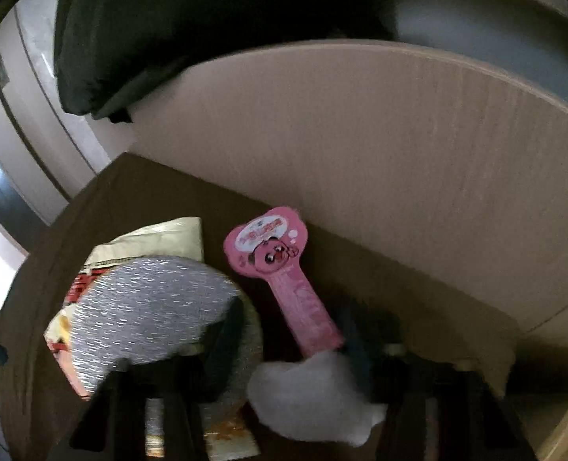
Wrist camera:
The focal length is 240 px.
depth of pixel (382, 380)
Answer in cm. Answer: Approx. 6.3 cm
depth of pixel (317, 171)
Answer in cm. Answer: Approx. 11.8 cm
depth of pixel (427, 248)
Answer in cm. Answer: Approx. 10.4 cm
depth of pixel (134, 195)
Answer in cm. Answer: Approx. 24.6 cm
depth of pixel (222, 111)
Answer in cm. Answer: Approx. 12.6 cm
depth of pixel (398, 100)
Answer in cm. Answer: Approx. 6.5 cm
